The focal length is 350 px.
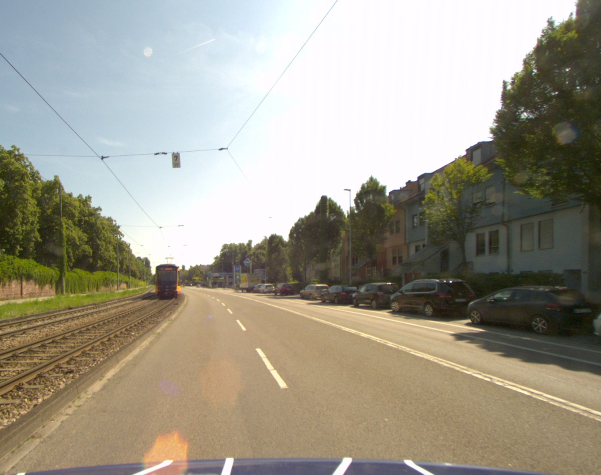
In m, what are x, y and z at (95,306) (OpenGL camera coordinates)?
(-14.49, -4.75, -21.92)

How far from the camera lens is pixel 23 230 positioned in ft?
99.8

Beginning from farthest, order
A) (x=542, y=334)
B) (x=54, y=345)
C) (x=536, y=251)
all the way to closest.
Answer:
(x=536, y=251) > (x=542, y=334) > (x=54, y=345)

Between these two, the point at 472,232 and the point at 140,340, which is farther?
the point at 472,232

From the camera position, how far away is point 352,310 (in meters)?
21.4

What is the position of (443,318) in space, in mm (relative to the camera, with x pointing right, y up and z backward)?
(6461, -3890, -17680)

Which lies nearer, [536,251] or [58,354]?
[58,354]

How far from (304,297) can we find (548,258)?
1978 cm

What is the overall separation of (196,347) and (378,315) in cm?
1212

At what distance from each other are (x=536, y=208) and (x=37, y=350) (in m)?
24.3

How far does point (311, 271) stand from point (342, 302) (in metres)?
33.0

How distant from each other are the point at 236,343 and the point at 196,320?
592 cm

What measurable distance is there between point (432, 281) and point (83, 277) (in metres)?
39.1

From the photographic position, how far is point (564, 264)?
67.1 feet

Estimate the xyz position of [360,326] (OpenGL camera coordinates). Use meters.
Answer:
(1.97, -3.15, -12.54)

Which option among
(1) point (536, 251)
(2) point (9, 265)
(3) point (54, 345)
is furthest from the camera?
(2) point (9, 265)

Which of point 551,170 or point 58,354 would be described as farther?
point 551,170

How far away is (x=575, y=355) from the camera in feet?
31.3

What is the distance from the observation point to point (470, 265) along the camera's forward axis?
26548 mm

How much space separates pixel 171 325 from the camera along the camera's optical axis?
12.7 m

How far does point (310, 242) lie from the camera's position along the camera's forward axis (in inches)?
1731

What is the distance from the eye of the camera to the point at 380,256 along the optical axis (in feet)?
127

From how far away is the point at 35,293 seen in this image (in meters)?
27.8
